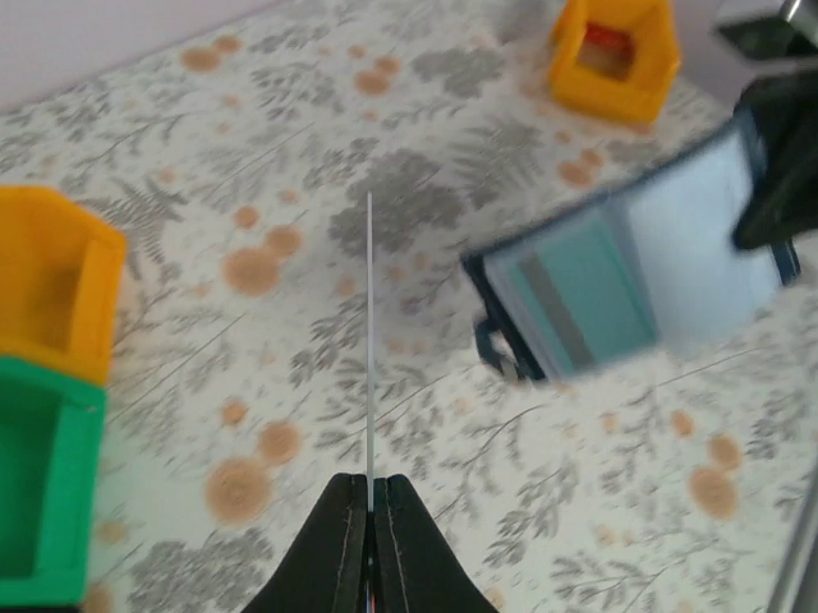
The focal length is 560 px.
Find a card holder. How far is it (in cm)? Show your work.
Position in the image: (624, 277)
Endpoints: (480, 353), (732, 225)
Size in the image = sqrt((732 - 480)**2 + (353 - 225)**2) = 283 px
True size ~ 14.1 cm
Distance from the camera = focal length * true size / size in the image = 560 * 14.1 / 283 = 27.9 cm
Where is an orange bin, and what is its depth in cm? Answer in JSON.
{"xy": [41, 254], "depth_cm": 39.6}
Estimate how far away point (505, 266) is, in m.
0.30
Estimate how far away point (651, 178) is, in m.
0.27
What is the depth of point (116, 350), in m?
0.39
